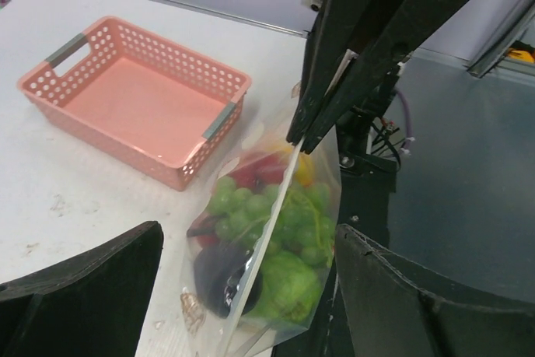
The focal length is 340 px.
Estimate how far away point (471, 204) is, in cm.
55.6
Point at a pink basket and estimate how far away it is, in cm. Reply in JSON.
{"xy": [147, 100], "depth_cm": 60.0}
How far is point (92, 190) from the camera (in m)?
0.507
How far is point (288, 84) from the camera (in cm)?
65.6
